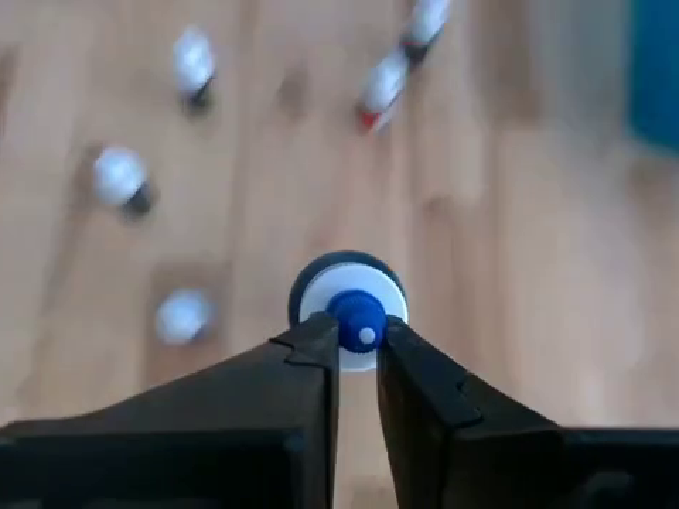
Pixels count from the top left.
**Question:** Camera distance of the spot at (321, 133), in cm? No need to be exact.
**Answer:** 26 centimeters

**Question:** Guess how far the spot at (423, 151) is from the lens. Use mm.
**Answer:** 266 millimeters

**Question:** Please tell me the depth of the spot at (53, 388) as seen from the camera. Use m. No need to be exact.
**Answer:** 0.21 meters

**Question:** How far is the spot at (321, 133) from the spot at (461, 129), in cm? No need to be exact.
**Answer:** 8 centimeters

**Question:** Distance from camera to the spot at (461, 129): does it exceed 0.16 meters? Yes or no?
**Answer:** Yes

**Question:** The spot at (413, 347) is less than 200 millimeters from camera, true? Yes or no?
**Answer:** Yes

